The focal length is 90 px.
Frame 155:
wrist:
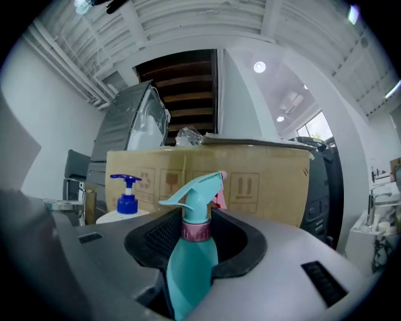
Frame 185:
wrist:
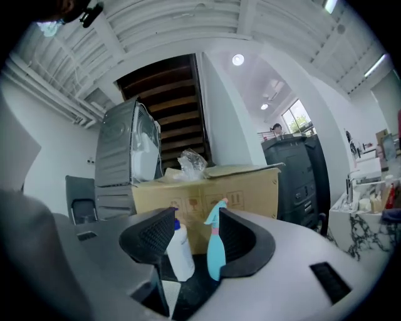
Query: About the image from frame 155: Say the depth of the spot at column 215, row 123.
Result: About 1.690 meters from the camera.
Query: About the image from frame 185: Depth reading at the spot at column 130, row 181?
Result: Maybe 0.580 meters.
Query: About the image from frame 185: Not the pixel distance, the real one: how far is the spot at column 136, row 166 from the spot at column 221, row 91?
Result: Straight line: 0.961 meters.
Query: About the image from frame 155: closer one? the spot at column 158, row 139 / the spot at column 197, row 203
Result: It looks like the spot at column 197, row 203 is nearer.
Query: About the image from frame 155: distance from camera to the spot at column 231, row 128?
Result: 0.929 meters, roughly.
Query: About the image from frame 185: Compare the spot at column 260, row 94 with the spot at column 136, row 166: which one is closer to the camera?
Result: It's the spot at column 136, row 166.
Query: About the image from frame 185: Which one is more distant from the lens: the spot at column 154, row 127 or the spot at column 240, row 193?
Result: The spot at column 154, row 127 lies farther out.
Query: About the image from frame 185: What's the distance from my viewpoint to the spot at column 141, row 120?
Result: I'd say 0.804 meters.
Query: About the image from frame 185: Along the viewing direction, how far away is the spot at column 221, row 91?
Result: Its depth is about 0.742 meters.
